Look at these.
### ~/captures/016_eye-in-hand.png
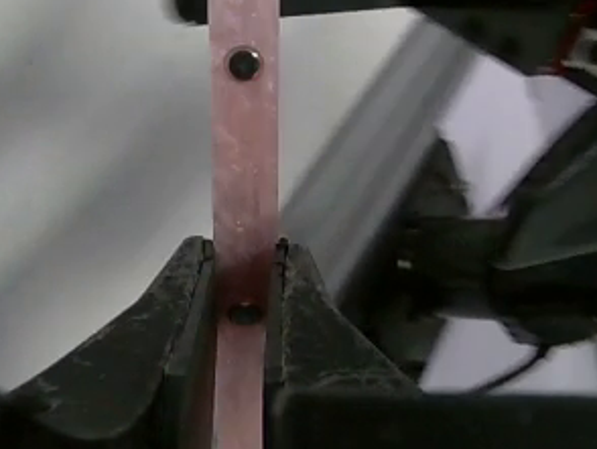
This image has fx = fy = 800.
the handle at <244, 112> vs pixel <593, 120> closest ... Pixel <593, 120>.
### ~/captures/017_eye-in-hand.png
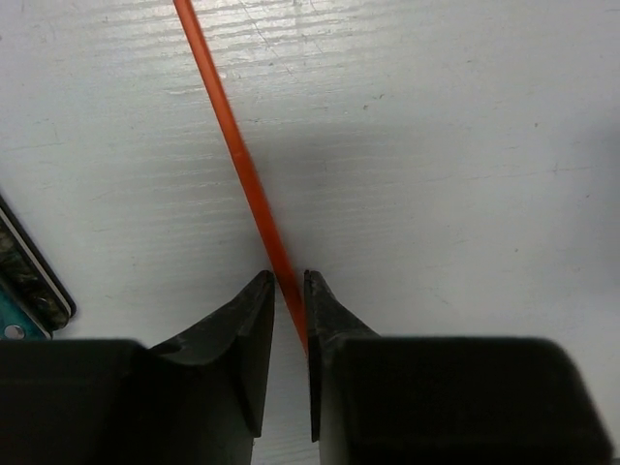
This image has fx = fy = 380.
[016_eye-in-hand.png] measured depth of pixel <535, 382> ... 25.3 inches.
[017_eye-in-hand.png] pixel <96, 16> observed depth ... 4.5 inches.
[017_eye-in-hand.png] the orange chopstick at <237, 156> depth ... 5.2 inches.
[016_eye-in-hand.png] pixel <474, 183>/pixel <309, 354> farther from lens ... Pixel <474, 183>.
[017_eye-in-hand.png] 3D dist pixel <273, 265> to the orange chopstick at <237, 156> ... 1.7 inches.
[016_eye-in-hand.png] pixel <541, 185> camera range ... 4.3 inches.
